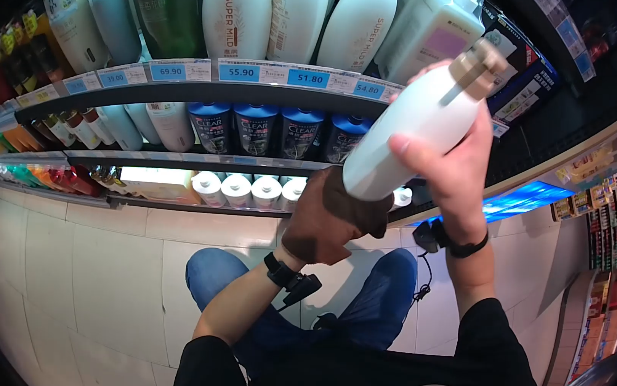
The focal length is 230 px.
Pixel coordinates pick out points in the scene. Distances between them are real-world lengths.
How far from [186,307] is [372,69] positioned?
1005 millimetres

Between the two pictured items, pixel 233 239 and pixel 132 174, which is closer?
pixel 132 174

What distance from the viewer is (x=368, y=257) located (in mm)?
1016

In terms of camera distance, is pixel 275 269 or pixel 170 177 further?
pixel 170 177

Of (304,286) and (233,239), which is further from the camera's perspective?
(233,239)

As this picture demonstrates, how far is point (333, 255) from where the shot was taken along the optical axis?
0.406m

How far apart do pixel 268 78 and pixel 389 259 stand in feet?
2.154

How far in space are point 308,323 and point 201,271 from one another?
2.121 ft

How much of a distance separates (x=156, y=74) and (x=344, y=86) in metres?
0.272

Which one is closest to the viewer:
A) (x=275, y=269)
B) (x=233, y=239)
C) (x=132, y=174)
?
(x=275, y=269)

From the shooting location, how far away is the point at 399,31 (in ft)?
0.882

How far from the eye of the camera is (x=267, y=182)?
0.678 m

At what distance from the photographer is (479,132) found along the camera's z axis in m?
0.158

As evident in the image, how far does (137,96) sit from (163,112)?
0.247ft

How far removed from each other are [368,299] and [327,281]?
29.8cm

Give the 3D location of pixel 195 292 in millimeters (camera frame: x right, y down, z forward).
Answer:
(-229, 202, 405)

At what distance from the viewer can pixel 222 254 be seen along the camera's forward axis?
1.417 ft

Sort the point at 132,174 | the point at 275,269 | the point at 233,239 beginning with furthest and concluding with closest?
1. the point at 233,239
2. the point at 132,174
3. the point at 275,269

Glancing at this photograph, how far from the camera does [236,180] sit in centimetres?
66.6

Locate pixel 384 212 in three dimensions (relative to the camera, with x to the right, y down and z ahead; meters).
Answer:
(0.134, 0.035, 0.402)

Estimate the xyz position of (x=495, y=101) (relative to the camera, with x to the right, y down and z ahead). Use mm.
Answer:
(351, -170, 310)

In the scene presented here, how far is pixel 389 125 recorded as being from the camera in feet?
0.610

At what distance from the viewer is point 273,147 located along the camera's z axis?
530mm
